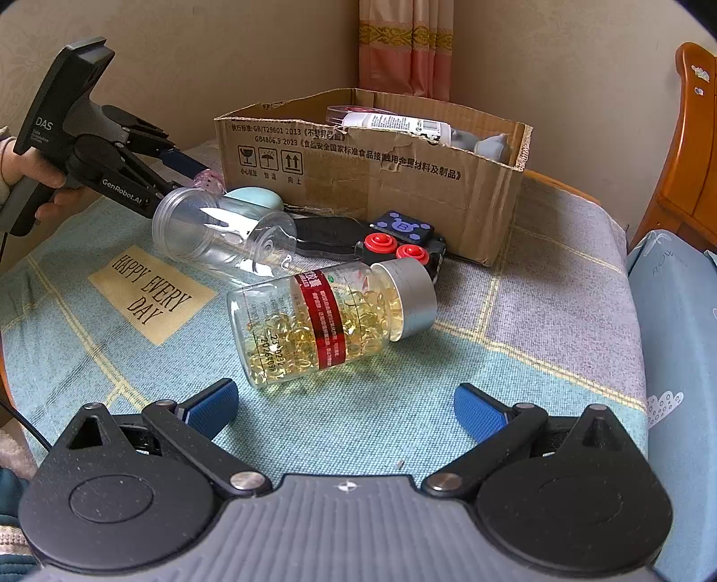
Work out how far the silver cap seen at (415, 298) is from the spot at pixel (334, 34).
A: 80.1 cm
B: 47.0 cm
A
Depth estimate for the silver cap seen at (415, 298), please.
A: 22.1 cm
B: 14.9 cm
B
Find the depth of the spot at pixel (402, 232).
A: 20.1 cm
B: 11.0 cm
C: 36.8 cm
A
